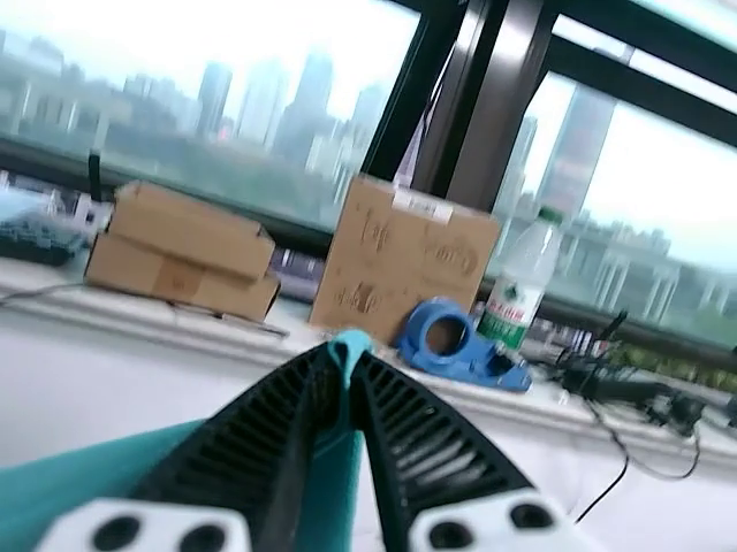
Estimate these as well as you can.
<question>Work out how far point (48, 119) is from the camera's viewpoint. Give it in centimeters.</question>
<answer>I'd say 73.1 centimeters.</answer>
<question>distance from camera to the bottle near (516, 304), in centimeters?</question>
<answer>The camera is 66.9 centimeters from the bottle near (516, 304).</answer>
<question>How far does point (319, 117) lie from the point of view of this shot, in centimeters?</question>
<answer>Roughly 79.7 centimeters from the viewpoint.</answer>
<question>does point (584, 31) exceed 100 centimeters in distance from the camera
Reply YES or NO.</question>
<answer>NO.</answer>
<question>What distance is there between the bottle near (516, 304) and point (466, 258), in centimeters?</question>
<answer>About 9.9 centimeters.</answer>
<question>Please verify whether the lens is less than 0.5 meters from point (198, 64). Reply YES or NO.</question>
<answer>NO.</answer>
